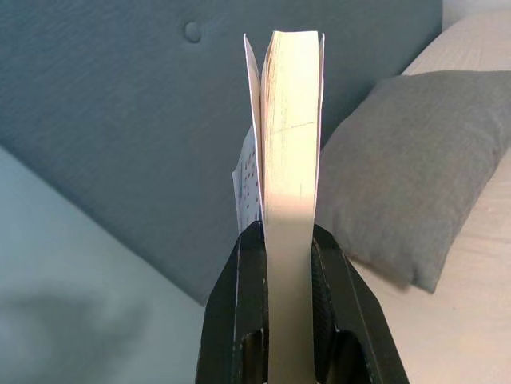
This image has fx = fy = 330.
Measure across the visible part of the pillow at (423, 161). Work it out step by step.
Real size: about 23.9 cm
Edges: (344, 120), (481, 191)
Apparent size = sqrt((481 - 344)^2 + (191 - 120)^2) = 154 px
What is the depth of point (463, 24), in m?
0.85
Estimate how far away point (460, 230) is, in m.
0.38
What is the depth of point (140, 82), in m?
0.31
